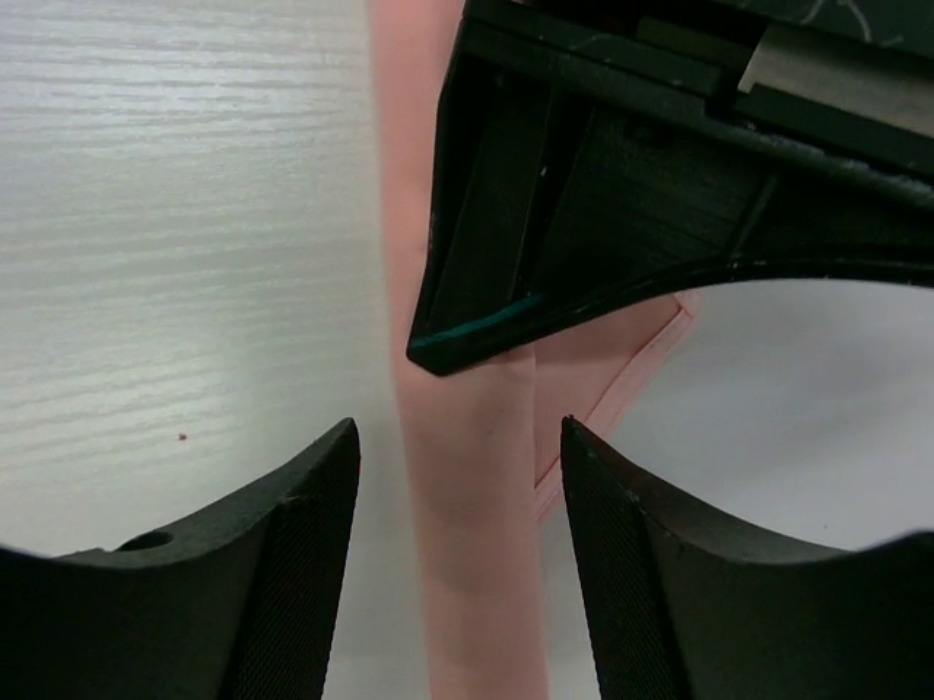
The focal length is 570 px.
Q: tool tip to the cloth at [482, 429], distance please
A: 1.9 cm
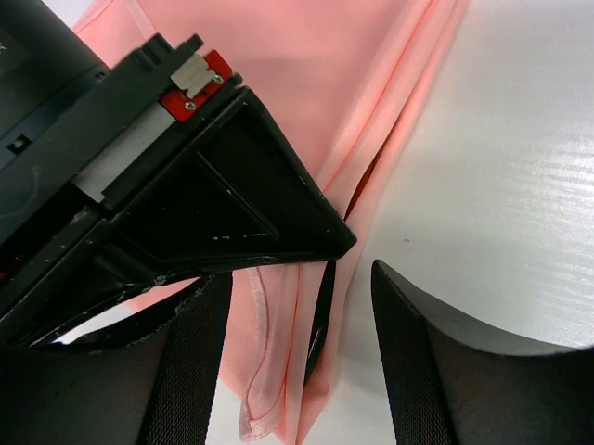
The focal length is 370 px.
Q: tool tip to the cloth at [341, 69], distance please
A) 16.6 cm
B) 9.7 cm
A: B
